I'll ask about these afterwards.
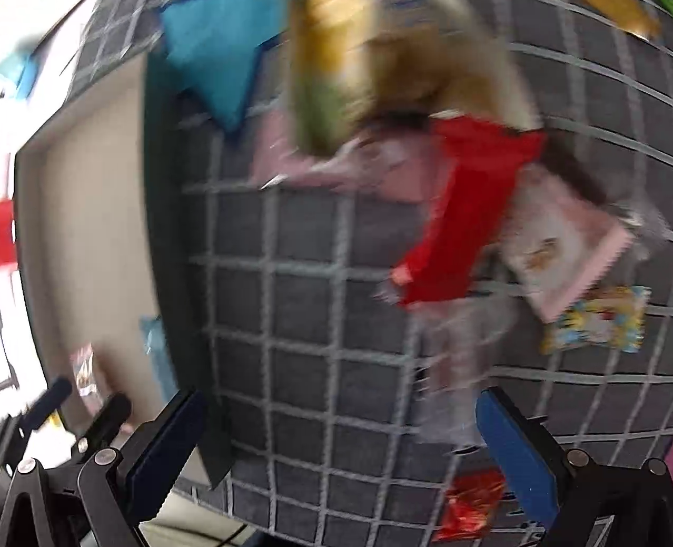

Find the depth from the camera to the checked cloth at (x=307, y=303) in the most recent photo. Roughly 20.9 cm.
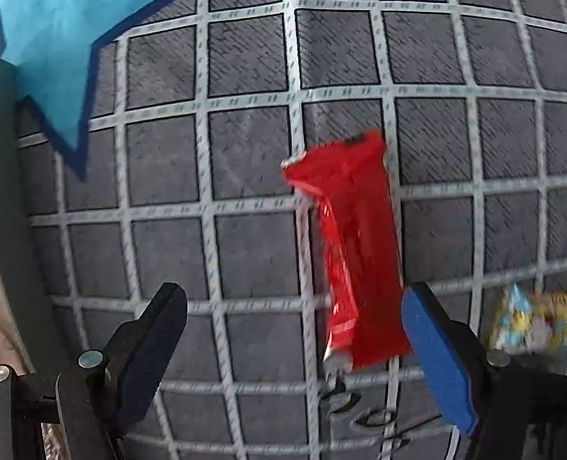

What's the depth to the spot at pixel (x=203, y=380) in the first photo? Somewhere near 22.7 cm.
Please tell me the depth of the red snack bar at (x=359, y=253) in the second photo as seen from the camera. Its depth is about 17.5 cm.
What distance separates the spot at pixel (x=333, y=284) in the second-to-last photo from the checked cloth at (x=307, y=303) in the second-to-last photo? Estimated: 2.2 cm.
